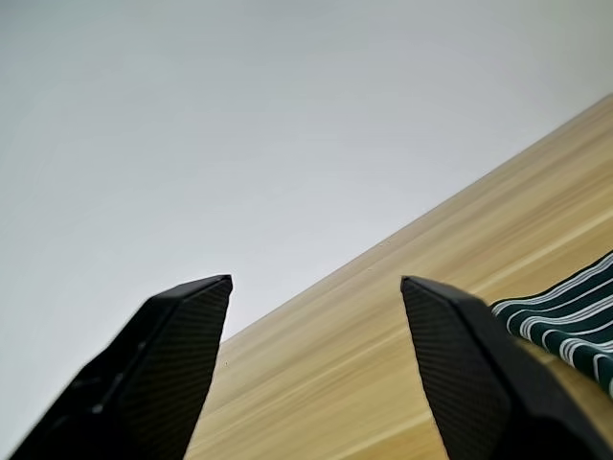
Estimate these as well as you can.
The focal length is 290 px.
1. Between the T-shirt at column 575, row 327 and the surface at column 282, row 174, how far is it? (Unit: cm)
49.3
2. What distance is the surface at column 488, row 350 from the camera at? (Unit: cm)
5.7
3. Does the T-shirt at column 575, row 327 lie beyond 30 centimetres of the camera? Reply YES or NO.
NO
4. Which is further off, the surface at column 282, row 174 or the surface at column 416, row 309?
surface at column 282, row 174
